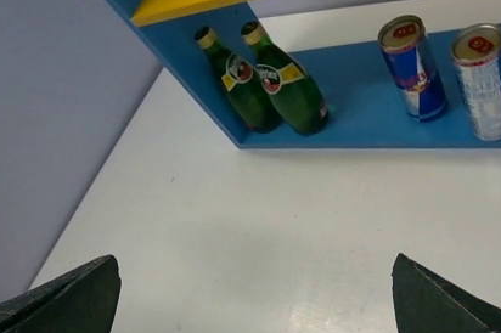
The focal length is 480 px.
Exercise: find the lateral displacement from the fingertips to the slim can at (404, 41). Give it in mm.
right 149 millimetres
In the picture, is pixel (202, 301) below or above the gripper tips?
below
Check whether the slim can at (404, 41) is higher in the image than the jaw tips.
yes
